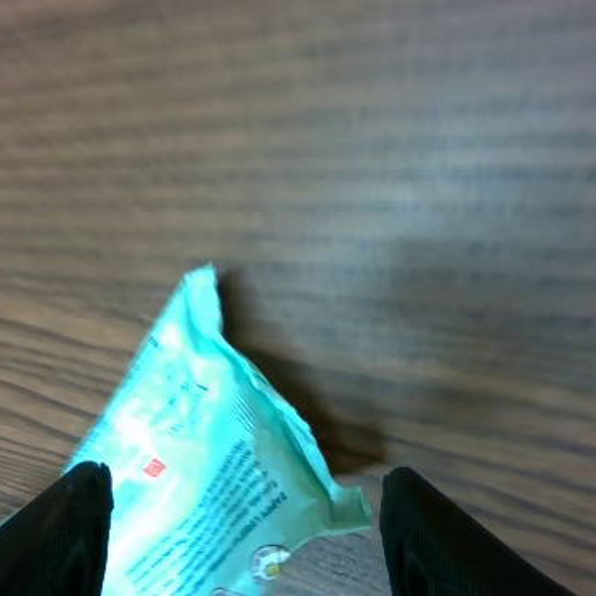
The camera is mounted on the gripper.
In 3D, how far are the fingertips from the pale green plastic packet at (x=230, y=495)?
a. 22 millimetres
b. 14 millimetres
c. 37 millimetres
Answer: c
